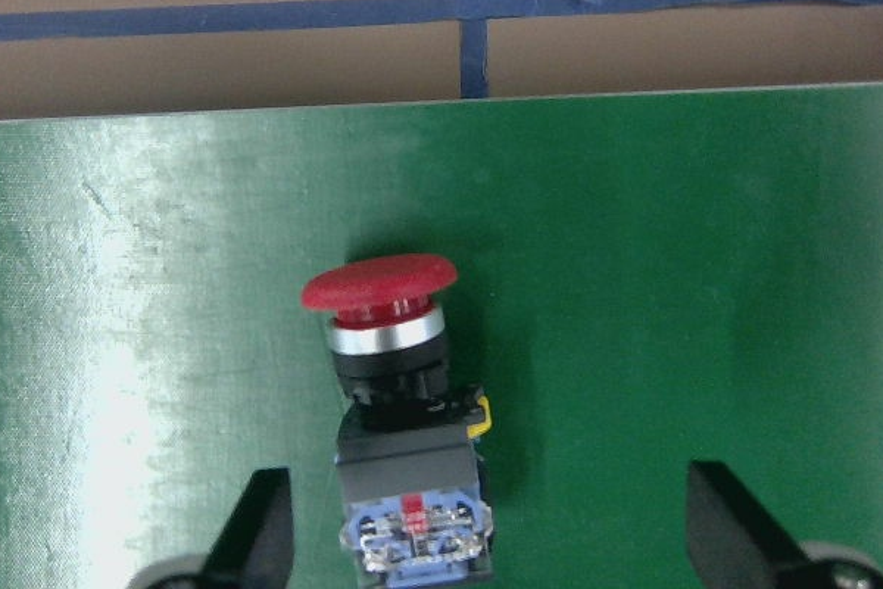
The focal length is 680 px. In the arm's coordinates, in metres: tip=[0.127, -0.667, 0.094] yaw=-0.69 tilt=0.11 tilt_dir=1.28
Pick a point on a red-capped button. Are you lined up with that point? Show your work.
Red-capped button: pixel (380, 290)
Where the gripper would land: (484, 481)
Gap right in the image ≈ -0.024 m
Gap up in the image ≈ 0.045 m
Image right, in the arm's axes = (cos(yaw), sin(yaw)) = (cos(-0.69), sin(-0.69)) = (0.771, -0.637)
Image up, in the arm's axes = (-sin(yaw), cos(yaw)) = (0.637, 0.771)
Move = gap right × image right + gap up × image up = -0.024 × (0.771, -0.637) + 0.045 × (0.637, 0.771) = (0.010, 0.050) m
Goal = tip + move = (0.127, -0.667) + (0.010, 0.050) = (0.137, -0.617) m
Distance to move = √(0.010² + 0.050²) = 0.051 m
Lined up (within 0.02 m)? 0.051 ≥ 0.02, so no
